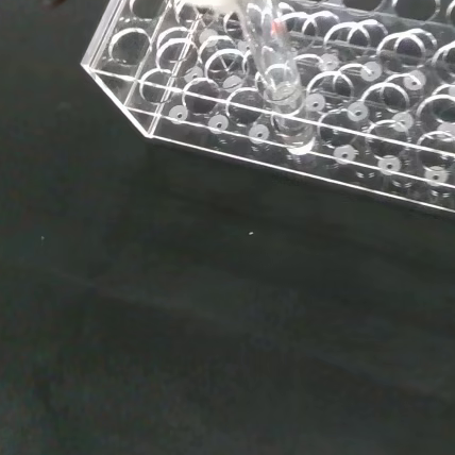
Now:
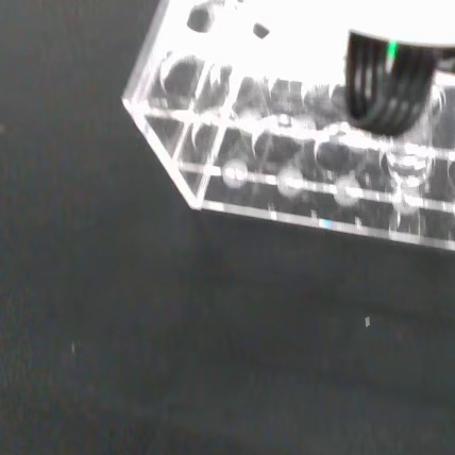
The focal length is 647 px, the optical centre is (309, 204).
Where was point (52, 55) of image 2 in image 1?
[41, 9]
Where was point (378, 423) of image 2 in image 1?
[253, 304]
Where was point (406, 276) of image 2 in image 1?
[289, 203]
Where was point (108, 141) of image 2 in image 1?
[80, 84]
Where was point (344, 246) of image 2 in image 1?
[248, 177]
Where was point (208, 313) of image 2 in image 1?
[143, 220]
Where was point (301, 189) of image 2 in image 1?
[225, 134]
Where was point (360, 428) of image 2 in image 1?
[240, 307]
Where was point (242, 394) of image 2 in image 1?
[162, 279]
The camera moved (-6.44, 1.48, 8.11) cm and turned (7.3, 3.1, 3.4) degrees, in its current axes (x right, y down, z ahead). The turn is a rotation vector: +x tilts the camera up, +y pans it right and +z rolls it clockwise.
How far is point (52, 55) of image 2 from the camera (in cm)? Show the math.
Same point in image 1: (41, 9)
Lens distortion: small
Corrected for the turn = (41, 9) rotated by (-7.3, -3.1, -3.4) degrees = (-1, 109)
Shift in y = 109 − 55 = 54 px
Pixels from centre = 109 − 204 = -95 px
Depth = (focal length × move down − pixels from centre × move ahead) / shift = (647 × 1.48 − (-95) × 8.11) / 54 = (957.56 − (-770.45)) / 54 = 1728.01 / 54 = 32.0 cm
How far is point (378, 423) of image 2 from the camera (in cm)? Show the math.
Same point in image 1: (253, 304)
Lens distortion: small
Corrected for the turn = (253, 304) rotated by (-7.3, -3.1, -3.4) degrees = (224, 396)
Shift in x = 224 − 378 = -154 px
Pixels from centre = 224 − 309 = -85 px
Depth = (focal length × move right − pixels from centre × move ahead) / shift = (647 × (-6.44) − (-85) × 8.11) / (-154) = (-4166.68 − (-689.35)) / (-154) = -3477.33 / (-154) = 22.6 cm
